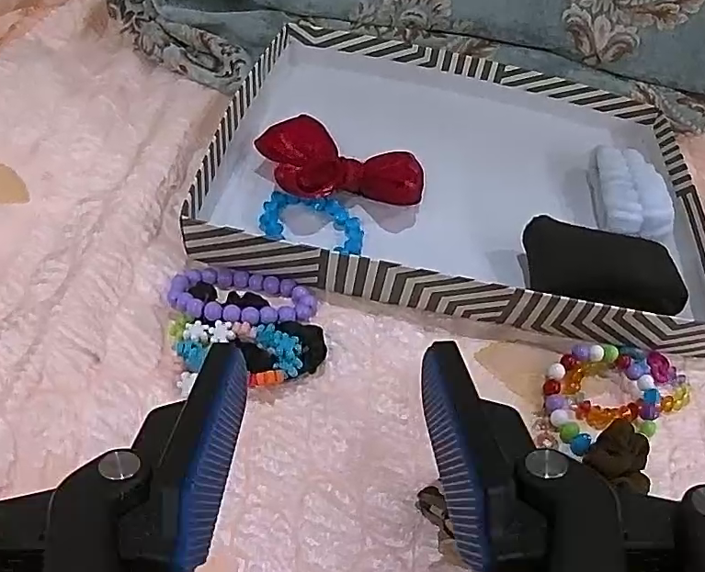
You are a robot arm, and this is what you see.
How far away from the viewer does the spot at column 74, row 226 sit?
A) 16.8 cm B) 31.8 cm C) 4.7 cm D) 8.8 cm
B)
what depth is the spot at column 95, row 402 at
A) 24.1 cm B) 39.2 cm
A)
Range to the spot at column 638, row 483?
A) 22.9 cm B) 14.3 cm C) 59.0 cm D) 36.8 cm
A)
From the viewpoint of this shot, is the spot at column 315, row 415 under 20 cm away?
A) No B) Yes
A)
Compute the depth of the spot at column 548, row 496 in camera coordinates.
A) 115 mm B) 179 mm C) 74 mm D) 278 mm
C)
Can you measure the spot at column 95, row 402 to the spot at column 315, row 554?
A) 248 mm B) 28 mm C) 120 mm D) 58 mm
C)
